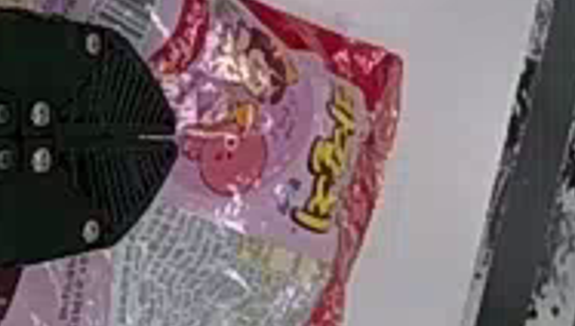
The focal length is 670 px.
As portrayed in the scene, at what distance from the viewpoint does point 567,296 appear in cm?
235.3

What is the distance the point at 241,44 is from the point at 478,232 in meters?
0.28

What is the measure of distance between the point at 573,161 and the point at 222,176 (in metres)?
2.31

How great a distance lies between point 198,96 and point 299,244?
8.0 cm

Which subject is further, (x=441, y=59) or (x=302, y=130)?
(x=441, y=59)

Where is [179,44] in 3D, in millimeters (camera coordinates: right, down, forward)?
(-34, -39, 222)

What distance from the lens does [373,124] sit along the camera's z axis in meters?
0.31

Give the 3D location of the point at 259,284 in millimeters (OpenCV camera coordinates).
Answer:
(-10, 47, 265)

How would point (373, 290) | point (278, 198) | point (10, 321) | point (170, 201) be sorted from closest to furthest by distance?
point (10, 321) < point (170, 201) < point (278, 198) < point (373, 290)

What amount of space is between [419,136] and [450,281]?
0.10 m

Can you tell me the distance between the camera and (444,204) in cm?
42.1

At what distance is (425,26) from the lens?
393 mm

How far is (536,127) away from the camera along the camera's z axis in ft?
6.79

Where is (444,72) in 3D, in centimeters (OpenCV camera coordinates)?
(9.9, -5.7, 40.9)

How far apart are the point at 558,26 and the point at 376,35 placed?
1981 mm

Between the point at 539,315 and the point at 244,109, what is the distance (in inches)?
87.77

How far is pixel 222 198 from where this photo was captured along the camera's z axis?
24.2 cm

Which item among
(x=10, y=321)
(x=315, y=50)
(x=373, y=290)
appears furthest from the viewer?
(x=373, y=290)

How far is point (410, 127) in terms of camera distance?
0.39 meters

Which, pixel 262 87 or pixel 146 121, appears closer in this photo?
pixel 146 121

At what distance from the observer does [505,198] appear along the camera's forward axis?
197.3 centimetres

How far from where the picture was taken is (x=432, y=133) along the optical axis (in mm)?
406

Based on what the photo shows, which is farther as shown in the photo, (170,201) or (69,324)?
(170,201)
